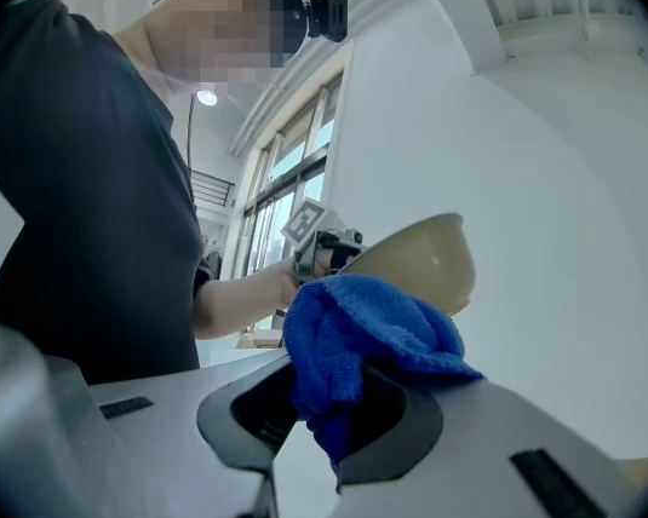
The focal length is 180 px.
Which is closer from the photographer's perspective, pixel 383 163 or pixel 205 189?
pixel 383 163

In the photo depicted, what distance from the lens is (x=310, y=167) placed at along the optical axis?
6.758 feet

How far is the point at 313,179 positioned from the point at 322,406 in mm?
2324

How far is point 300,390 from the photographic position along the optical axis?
0.081 m

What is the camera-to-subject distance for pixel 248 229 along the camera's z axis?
3.499 meters

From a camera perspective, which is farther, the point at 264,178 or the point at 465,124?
the point at 264,178

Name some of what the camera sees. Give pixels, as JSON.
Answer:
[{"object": "bowl", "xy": [428, 262]}, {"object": "blue cloth", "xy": [360, 332]}]

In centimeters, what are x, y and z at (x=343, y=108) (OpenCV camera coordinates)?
(17.1, -134.8, 135.8)

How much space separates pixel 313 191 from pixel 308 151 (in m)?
0.678

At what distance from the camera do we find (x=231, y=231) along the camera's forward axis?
3.717 m

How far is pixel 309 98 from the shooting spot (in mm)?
2635

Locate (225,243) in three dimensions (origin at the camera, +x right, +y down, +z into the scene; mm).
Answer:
(-2102, -327, 3640)

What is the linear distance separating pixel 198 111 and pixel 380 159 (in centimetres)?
478.5

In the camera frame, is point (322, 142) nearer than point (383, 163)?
No

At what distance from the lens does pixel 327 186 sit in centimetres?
129.9

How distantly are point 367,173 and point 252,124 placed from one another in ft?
12.631

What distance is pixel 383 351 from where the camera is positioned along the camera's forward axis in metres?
0.084

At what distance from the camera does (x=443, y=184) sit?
0.666 metres
